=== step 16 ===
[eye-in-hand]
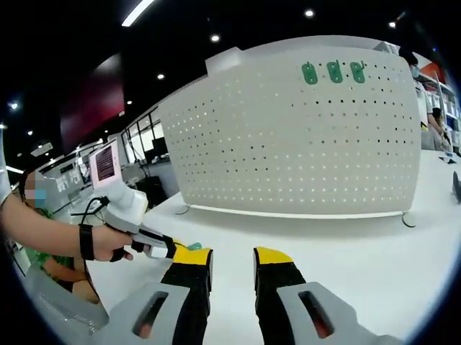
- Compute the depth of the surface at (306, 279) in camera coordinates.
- 0.181 metres
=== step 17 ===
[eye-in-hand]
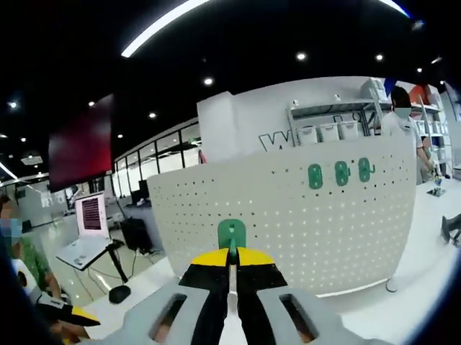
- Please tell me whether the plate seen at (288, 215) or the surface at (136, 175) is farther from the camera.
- The surface at (136, 175)
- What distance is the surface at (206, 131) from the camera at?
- 2.793 metres
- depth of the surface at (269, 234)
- 0.292 metres
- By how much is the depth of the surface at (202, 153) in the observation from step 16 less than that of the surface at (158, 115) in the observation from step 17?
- 3.133 metres
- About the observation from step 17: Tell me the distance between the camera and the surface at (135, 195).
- 2.448 metres
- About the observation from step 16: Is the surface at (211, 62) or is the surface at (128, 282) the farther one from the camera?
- The surface at (211, 62)
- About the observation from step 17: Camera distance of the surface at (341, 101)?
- 1.619 metres
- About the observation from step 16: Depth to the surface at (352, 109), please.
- 0.200 metres
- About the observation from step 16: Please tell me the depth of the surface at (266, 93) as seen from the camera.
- 0.271 metres
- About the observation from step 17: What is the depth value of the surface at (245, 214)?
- 0.307 metres
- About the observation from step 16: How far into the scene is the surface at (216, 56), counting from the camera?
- 2.251 metres
